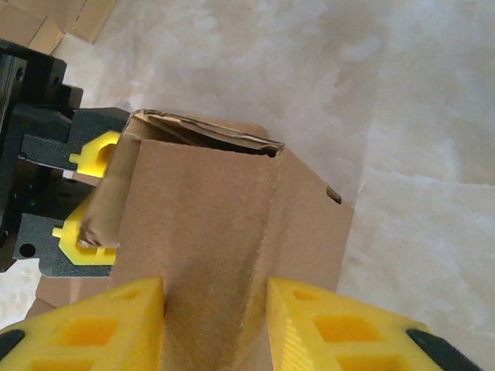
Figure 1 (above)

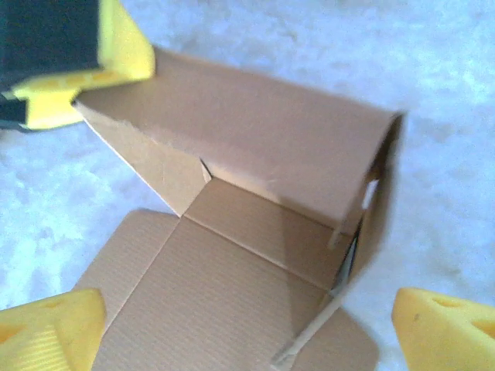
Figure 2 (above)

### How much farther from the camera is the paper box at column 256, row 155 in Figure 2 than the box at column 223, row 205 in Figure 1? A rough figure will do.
30 mm

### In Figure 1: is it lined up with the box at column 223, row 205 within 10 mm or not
nope

